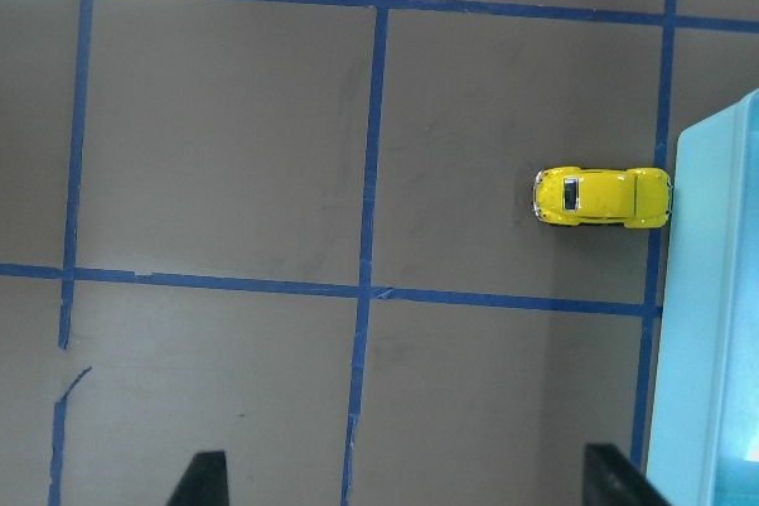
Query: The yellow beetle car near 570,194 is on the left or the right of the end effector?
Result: Easy: right.
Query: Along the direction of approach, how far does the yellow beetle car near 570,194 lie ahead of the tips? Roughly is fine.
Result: Close to 30 centimeters.
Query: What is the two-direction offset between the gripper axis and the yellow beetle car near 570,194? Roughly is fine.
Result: It's 15 centimeters to the right and 7 centimeters up.
